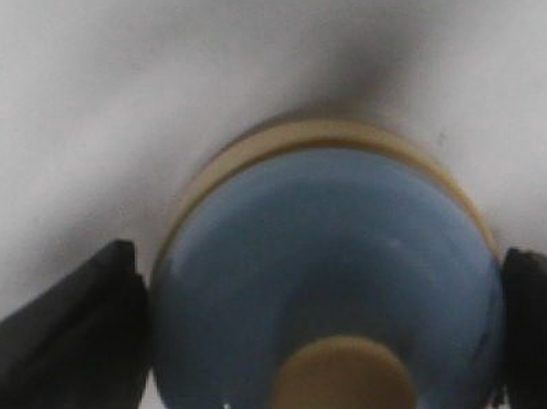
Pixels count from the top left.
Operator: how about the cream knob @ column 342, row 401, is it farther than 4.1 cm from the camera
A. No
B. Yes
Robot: B.
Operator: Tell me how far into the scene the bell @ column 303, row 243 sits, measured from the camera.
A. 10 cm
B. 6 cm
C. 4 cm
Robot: A.
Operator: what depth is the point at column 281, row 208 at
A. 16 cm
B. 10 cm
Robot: B.
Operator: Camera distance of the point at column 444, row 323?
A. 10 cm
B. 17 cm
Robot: A.
